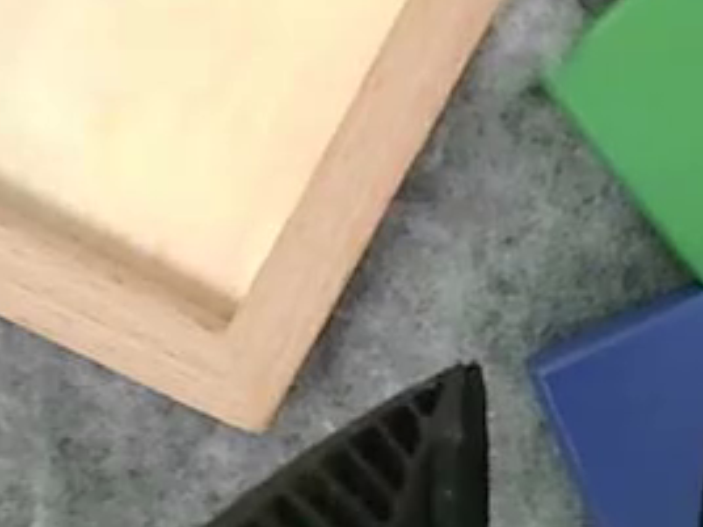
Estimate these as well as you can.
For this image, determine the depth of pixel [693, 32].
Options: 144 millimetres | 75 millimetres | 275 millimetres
144 millimetres
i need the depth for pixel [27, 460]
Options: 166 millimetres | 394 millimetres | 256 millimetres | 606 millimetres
166 millimetres
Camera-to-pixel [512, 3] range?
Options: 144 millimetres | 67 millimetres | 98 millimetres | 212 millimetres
144 millimetres
